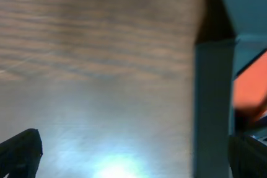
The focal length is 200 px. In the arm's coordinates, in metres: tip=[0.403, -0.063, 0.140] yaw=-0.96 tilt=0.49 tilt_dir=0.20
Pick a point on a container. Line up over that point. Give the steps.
Container: pixel (215, 101)
Going straight down, the gripper lands at: (109, 96)
Offset right in the image ≈ 0.107 m
Offset up in the image ≈ 0.000 m
Image right, in the arm's axes = (cos(yaw), sin(yaw)) = (cos(-0.96), sin(-0.96)) = (0.574, -0.819)
Image up, in the arm's axes = (-sin(yaw), cos(yaw)) = (0.819, 0.574)
Move = offset right × image right + offset up × image up = 0.107 × (0.574, -0.819) + 0.000 × (0.819, 0.574) = (0.061, -0.088) m
Target = tip + move = (0.403, -0.063) + (0.061, -0.088) = (0.464, -0.151) m
Length of the move = √(0.061² + (-0.088)²) = 0.107 m
Already lined up (within 0.02 m)? 0.107 ≥ 0.02, so no
